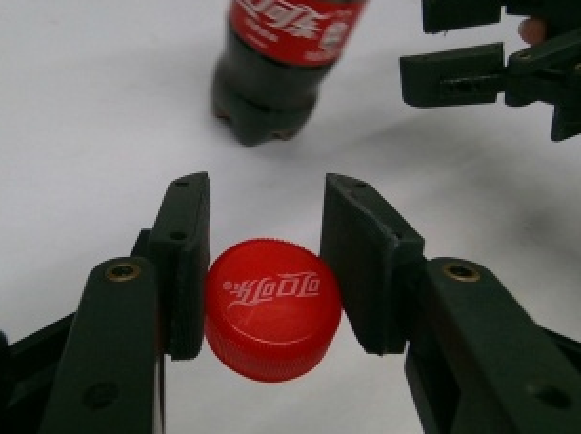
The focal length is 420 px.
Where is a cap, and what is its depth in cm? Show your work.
Pixel: (273, 309)
Opposite edges: (273, 238), (273, 381)
Apparent size = 381 − 238 = 143 px
Actual size ≈ 3.2 cm
Depth = focal length × actual size / apparent size = 420 × 3.2 / 143 = 9.4 cm
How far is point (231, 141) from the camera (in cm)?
24.7
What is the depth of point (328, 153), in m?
0.26
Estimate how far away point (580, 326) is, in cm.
23.4
